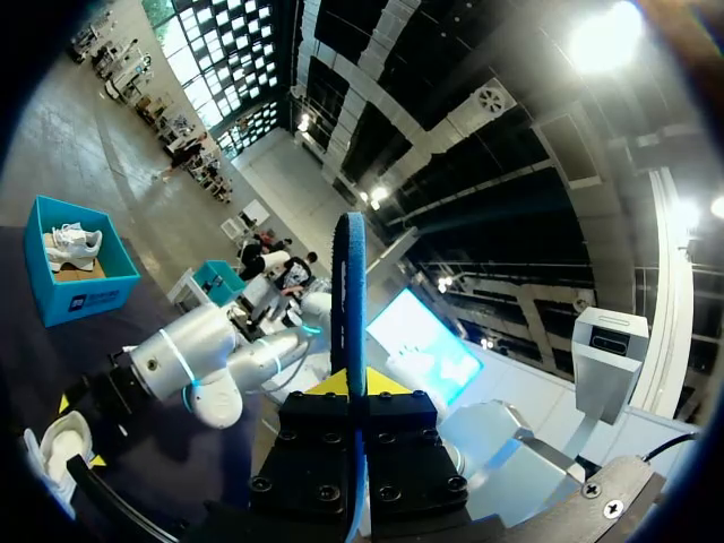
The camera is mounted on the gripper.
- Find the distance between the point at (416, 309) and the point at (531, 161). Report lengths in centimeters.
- ~312.9 cm
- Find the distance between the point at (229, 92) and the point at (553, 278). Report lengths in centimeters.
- ~979.5 cm
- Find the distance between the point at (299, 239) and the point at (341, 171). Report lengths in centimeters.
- ~263.7 cm
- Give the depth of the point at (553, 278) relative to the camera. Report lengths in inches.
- ~144.0 in
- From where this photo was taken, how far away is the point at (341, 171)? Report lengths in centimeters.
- ~732.8 cm
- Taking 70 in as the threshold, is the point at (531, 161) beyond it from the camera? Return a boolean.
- true
